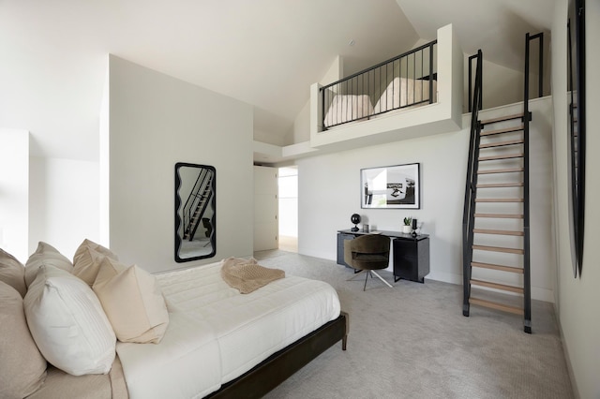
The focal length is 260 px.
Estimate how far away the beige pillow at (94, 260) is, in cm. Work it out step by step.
Edges: (104, 246), (76, 276)
Real size ≈ 25.4 cm
Size in the image = √((104 − 76)² + (276 − 246)²) = 41 px
Distance from the camera = focal length × real size ÷ size in the image = 260 × 25.4 ÷ 41 = 161.1 cm
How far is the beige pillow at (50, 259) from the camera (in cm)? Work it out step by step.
Edges: (24, 278), (71, 262)
Real size ≈ 30.6 cm
Size in the image = √((71 − 24)² + (278 − 262)²) = 50 px
Distance from the camera = focal length × real size ÷ size in the image = 260 × 30.6 ÷ 50 = 159.1 cm
